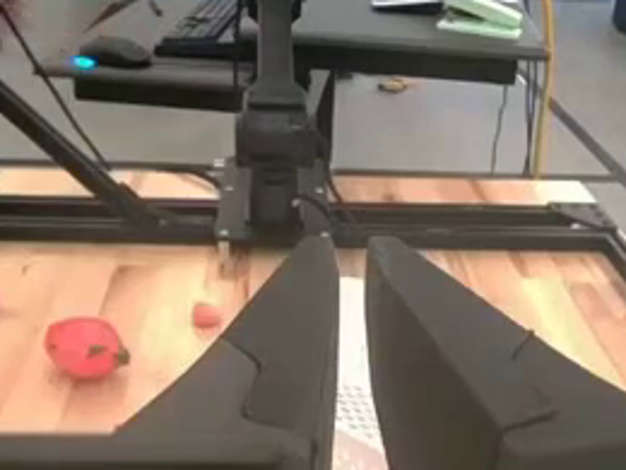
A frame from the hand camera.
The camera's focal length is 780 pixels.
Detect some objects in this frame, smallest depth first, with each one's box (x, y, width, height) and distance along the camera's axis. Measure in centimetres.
- red strawberry: [46, 318, 84, 63], 61.8 cm
- black computer mouse: [79, 36, 73, 34], 123.7 cm

